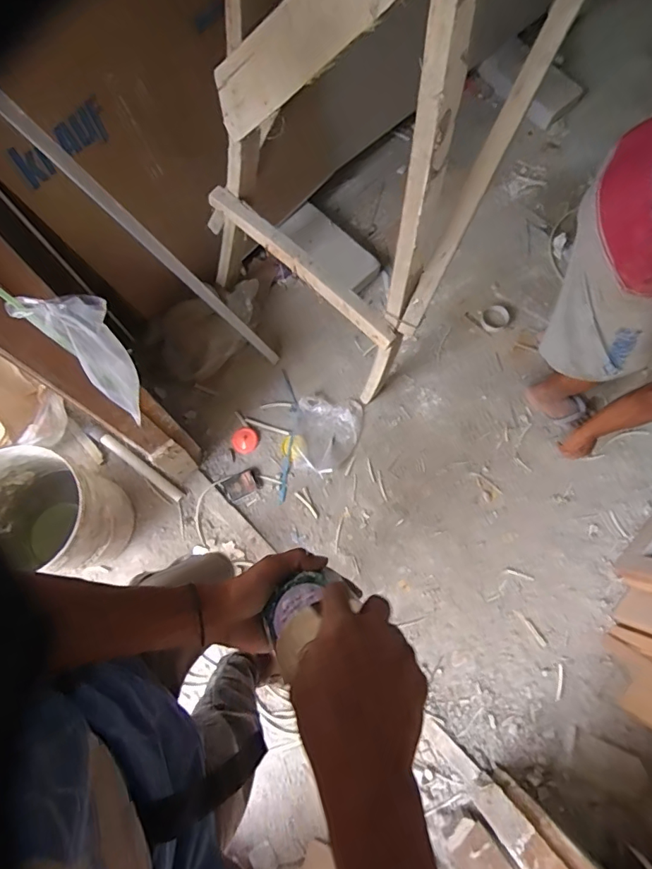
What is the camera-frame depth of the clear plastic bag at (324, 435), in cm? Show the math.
Opposite edges: (319, 396), (319, 474)
Real span parallel to the image plane ≈ 24.9 cm
Span in pixels = 474 − 396 = 78 px
Focal length ≈ 470 px
Depth = focal length × real span / span in pixels = 470 × 24.9 / 78 = 150.0 cm
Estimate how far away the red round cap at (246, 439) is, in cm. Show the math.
Opposite edges: (230, 440), (259, 440)
Real span parallel to the image plane ≈ 9.2 cm
Span in pixels = 259 − 230 = 29 px
Depth = focal length × real span / span in pixels = 470 × 9.2 / 29 = 149.1 cm
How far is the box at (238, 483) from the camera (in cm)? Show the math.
Opposite edges: (222, 493), (258, 474)
Real span parallel to the image plane ≈ 12.4 cm
Span in pixels = √((258 − 222)² + (493 − 474)²) = 41 px
Depth = focal length × real span / span in pixels = 470 × 12.4 / 41 = 142.1 cm
